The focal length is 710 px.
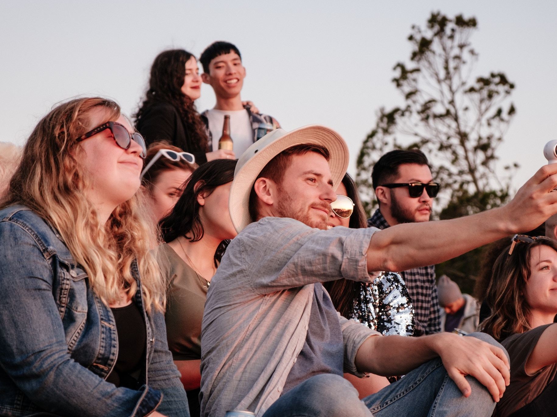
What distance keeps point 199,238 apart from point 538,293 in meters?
2.06

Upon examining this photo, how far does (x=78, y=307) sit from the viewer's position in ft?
8.12

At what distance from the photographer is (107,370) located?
8.29 feet

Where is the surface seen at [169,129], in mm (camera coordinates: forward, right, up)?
(6017, -922, 668)

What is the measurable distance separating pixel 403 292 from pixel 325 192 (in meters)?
1.56

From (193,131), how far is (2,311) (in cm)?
413

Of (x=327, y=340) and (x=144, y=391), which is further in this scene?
(x=327, y=340)

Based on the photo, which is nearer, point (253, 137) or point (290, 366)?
point (290, 366)

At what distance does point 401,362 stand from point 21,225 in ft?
5.22

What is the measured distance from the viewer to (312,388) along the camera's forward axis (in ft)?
7.43

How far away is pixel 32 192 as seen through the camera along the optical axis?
2.69 m

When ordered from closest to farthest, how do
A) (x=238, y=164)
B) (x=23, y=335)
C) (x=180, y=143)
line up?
(x=23, y=335)
(x=238, y=164)
(x=180, y=143)

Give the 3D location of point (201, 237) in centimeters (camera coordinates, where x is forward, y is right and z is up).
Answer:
(435, -47, -18)

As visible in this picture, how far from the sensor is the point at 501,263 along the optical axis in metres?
4.45

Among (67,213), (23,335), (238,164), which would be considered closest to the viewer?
(23,335)

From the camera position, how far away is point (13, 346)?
7.31 ft

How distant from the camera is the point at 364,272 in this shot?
249cm

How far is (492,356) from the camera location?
8.63 ft

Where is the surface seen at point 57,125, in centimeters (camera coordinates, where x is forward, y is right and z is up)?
(281, -87, 33)

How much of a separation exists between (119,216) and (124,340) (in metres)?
0.60

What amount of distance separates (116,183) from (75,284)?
511 mm

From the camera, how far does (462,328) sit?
984 cm

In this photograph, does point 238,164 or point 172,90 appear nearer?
point 238,164
